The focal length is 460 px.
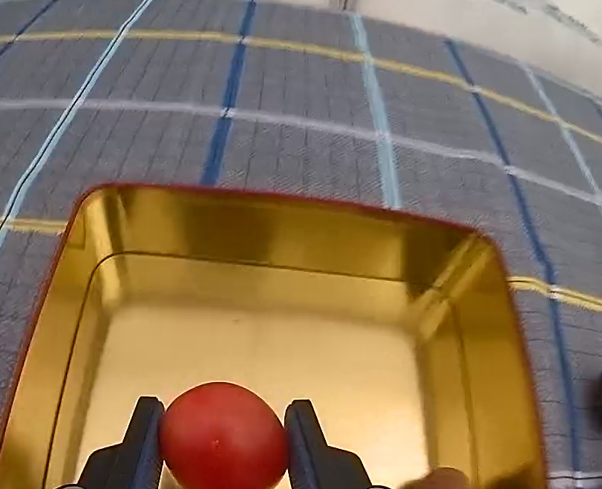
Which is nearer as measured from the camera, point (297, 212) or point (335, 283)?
point (297, 212)

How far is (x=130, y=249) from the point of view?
0.636ft

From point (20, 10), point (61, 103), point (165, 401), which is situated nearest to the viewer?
point (165, 401)

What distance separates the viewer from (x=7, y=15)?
0.353 m

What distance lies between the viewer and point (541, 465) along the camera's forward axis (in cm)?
13.0

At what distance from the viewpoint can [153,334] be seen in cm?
18.2

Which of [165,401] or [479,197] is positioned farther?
[479,197]

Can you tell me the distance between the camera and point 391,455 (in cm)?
17.1

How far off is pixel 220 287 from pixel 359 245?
0.213 feet

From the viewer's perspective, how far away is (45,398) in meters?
0.135

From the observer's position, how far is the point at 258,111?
11.53 inches

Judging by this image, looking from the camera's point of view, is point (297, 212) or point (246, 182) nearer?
point (297, 212)

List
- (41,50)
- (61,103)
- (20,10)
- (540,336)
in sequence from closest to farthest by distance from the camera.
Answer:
(540,336) → (61,103) → (41,50) → (20,10)

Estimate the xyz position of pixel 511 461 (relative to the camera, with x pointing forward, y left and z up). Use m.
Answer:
(0.148, -0.084, -0.079)

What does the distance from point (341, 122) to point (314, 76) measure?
0.197 feet

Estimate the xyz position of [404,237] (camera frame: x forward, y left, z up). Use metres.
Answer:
(0.195, -0.045, 0.003)

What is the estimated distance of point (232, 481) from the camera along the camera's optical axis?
92mm

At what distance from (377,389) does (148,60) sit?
28.2 cm

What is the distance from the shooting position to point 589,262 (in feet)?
0.901

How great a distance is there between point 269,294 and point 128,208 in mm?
73

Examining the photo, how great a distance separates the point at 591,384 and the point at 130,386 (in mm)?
244

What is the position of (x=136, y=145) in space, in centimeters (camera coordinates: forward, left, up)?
(25.4, 9.5, 6.1)

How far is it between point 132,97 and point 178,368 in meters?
0.196
